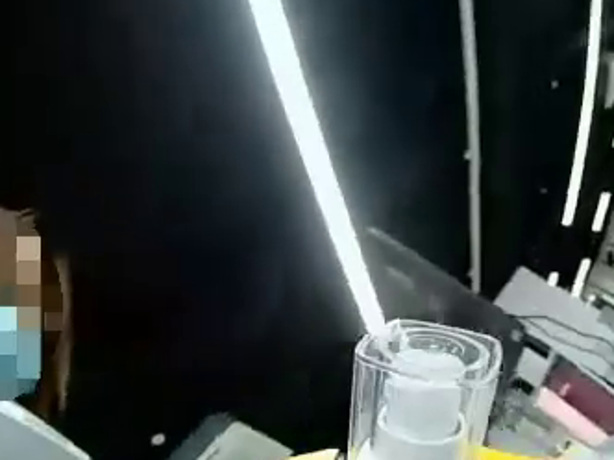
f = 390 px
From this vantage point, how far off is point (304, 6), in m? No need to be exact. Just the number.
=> 1.69
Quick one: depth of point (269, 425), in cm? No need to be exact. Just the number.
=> 299
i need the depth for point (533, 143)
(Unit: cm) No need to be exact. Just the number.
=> 373
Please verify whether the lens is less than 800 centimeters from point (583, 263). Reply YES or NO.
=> YES
